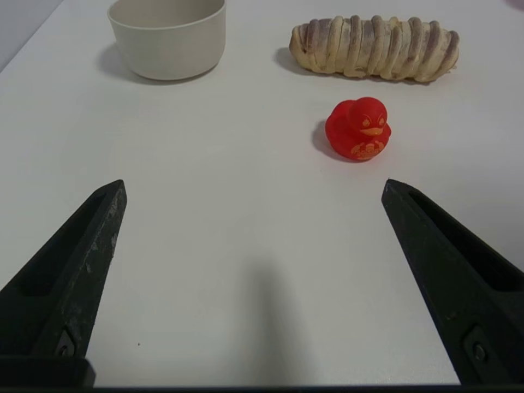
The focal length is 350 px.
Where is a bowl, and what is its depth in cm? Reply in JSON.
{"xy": [169, 30], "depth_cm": 29.4}
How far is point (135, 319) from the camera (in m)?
0.19
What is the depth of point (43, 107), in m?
0.33
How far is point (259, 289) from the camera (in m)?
0.19
